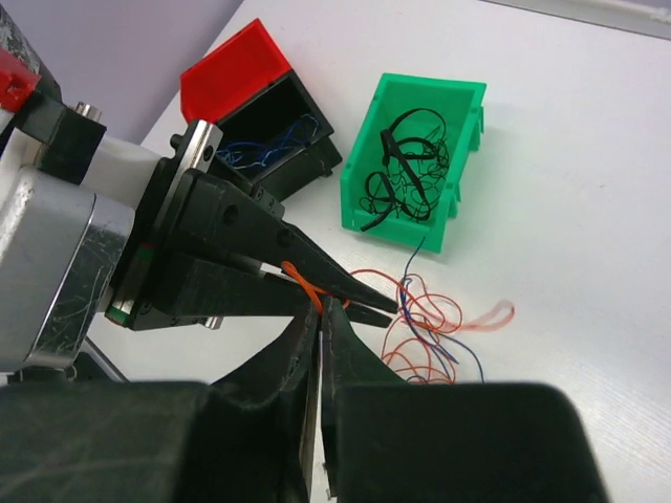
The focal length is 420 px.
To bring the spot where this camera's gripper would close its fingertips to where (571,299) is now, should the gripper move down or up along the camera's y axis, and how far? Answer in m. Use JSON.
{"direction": "down", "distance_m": 0.026}

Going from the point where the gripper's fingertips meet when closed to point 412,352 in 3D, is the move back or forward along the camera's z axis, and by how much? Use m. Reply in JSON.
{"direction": "forward", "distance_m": 0.298}

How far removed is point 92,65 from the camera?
59.4 cm

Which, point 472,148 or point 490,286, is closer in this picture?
point 490,286

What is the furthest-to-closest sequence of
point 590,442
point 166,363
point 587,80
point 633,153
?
point 166,363 > point 587,80 > point 633,153 > point 590,442

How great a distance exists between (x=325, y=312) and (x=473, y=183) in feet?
1.320

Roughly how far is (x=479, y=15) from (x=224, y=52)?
352 millimetres

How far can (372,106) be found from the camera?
463mm

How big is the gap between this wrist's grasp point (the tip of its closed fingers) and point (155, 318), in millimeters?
66

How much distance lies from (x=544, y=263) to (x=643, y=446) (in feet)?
0.597

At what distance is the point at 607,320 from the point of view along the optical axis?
0.396 m

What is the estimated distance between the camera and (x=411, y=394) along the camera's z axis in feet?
0.109

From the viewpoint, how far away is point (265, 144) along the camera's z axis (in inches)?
21.63

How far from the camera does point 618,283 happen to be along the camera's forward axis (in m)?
0.402

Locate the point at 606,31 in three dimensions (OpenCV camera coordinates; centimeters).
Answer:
(31.6, -26.2, 48.2)

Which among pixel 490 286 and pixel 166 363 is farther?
pixel 166 363

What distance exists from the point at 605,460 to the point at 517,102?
0.389m

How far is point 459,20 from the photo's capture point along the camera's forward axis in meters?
0.554

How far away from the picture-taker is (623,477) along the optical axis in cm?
35.7

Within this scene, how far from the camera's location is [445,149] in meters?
0.488

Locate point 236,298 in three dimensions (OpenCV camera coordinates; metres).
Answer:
(-0.042, 0.018, 0.171)

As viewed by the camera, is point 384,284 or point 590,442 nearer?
point 590,442

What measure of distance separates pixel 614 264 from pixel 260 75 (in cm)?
52.3

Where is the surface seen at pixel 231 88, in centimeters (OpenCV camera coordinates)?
(-16.1, -25.0, 62.1)

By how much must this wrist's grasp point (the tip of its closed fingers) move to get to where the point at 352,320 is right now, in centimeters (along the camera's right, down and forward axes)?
(1.3, 1.4, 5.8)

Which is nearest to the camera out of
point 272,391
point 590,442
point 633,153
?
point 272,391

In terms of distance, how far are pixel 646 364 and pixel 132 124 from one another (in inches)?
30.26
